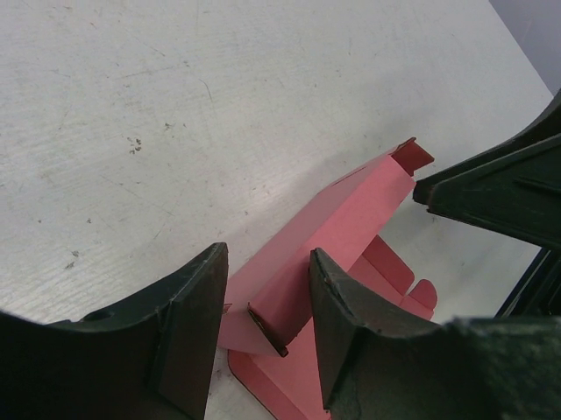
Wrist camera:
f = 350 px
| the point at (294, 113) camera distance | 287 mm |
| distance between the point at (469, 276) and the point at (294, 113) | 219 mm |
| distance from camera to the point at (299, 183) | 266 mm |
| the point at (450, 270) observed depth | 309 mm |
